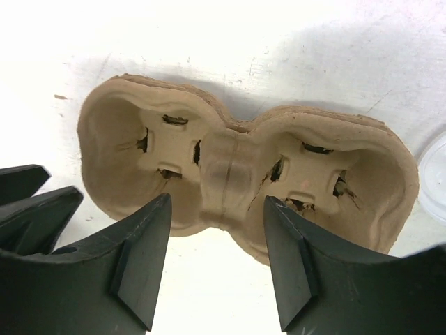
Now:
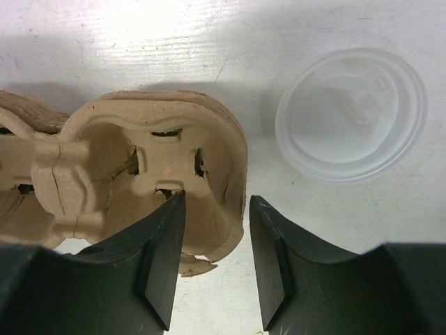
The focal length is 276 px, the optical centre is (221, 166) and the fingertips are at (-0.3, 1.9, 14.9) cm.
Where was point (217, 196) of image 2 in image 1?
[369, 218]
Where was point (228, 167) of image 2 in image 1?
[394, 195]
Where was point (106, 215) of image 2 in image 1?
[247, 213]
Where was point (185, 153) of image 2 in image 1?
[327, 171]
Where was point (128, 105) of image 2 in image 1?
[327, 121]
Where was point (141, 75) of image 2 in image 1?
[300, 91]
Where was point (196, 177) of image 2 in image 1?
[329, 195]
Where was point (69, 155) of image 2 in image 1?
[242, 153]
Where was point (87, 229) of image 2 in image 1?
[231, 222]
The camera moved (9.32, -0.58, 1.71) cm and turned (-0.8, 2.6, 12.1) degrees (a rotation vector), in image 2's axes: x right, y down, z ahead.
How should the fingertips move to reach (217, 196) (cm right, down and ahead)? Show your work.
Match in image 1: (369, 218)
Lens distortion: small
With the camera's turn undone = (369, 218) rotated by (0.8, -2.6, -12.1) degrees = (360, 183)
Parallax in x = 360 - 217 = 143 px
Pixels from centre = 360 - 221 = 139 px
Depth = (focal length * move right - pixels from centre * move ahead) / parallax = (276 * 9.32 - 139 * 1.71) / 143 = (2572.32 - 237.69) / 143 = 2334.63 / 143 = 16.3 cm
Right of the camera = (x - centre x) * depth / focal length = (217 - 221) * 16.3 / 276 = -0.2 cm
Down from the camera = (y - centre y) * depth / focal length = (196 - 166) * 16.3 / 276 = 1.8 cm
From the fingertips = (right, down, depth) - fingertips = (-0.2, 1.8, 16.3) - (-0.3, 1.9, 14.9) = (0.1, -0.1, 1.4) cm
Would closing now pinch that exact spot? maybe
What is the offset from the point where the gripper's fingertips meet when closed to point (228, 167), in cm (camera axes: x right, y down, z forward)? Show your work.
Match in image 1: (394, 195)
Lens distortion: small
With the camera's turn undone = (394, 195) rotated by (0.8, -2.6, -12.1) degrees = (379, 156)
Parallax in x = 379 - 228 = 151 px
Pixels from centre = 379 - 221 = 158 px
Depth = (focal length * move right - pixels from centre * move ahead) / parallax = (276 * 9.32 - 158 * 1.71) / 151 = (2572.32 - 270.18) / 151 = 2302.14 / 151 = 15.2 cm
Right of the camera = (x - centre x) * depth / focal length = (228 - 221) * 15.2 / 276 = 0.4 cm
Down from the camera = (y - centre y) * depth / focal length = (167 - 166) * 15.2 / 276 = 0.1 cm
From the fingertips = (right, down, depth) - fingertips = (0.4, 0.1, 15.2) - (-0.3, 1.9, 14.9) = (0.7, -1.8, 0.3) cm
Would closing now pinch that exact spot? no
